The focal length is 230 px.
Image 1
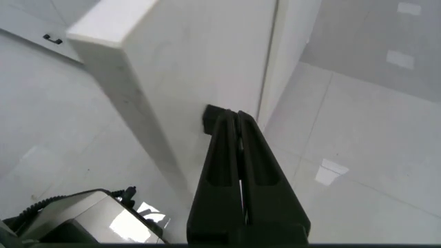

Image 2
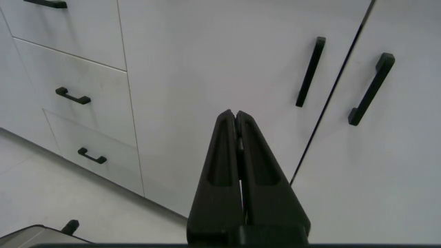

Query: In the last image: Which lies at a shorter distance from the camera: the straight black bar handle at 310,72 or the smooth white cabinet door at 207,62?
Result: the straight black bar handle
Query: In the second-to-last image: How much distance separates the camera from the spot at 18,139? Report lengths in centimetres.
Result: 96.4 centimetres
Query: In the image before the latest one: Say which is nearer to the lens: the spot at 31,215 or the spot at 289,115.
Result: the spot at 31,215
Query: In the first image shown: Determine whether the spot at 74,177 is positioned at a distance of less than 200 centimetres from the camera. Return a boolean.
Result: true
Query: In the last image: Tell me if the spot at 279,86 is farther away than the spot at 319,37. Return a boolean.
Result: true
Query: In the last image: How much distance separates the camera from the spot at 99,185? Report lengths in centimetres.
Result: 85.5 centimetres
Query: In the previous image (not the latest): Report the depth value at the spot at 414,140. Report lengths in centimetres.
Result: 83.2 centimetres
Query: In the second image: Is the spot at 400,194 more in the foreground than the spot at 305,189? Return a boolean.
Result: true
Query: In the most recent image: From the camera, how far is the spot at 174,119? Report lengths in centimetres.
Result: 49.7 centimetres
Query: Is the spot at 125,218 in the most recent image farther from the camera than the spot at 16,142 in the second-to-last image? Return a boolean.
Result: false
